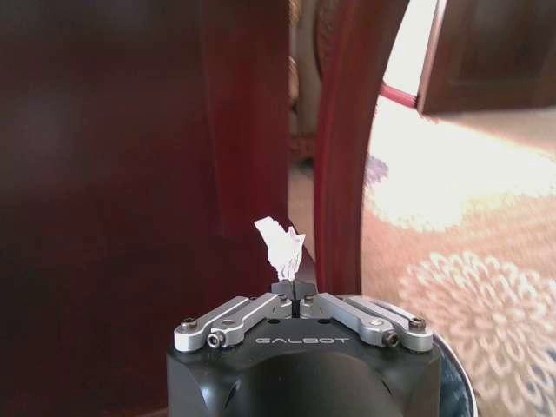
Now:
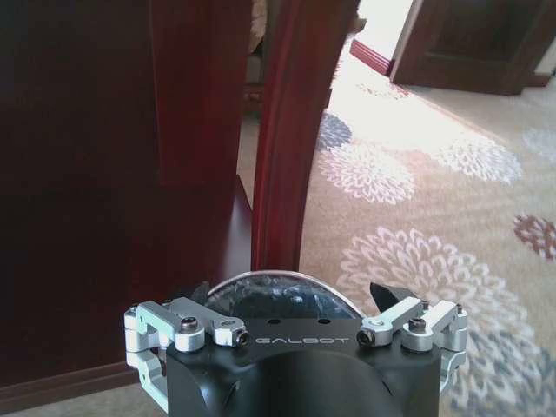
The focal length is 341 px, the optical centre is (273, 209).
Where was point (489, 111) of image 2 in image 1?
[527, 127]
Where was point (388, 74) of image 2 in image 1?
[416, 106]
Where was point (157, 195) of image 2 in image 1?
[222, 247]
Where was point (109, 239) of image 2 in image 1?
[187, 289]
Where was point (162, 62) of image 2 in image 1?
[219, 133]
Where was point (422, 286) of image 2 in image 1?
[486, 307]
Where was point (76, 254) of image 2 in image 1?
[161, 305]
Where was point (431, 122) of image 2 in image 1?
[467, 147]
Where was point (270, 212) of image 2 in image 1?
[331, 248]
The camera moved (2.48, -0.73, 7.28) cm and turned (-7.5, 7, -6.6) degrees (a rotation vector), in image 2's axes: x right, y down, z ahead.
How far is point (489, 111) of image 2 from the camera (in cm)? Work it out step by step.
Match in image 1: (527, 127)
Lens distortion: small
Without the rotation = (527, 127) rotated by (7.5, -7, 6.6) degrees = (484, 113)
Disparity in x = 484 - 489 = -5 px, too small to triangulate
Estimated depth ~ 173.9 cm
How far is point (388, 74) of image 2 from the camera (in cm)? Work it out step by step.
Match in image 1: (416, 106)
Lens distortion: small
Without the rotation = (416, 106) rotated by (7.5, -7, 6.6) degrees = (388, 76)
Disparity in y = 76 - 74 = 2 px, too small to triangulate
Estimated depth ~ 189.0 cm
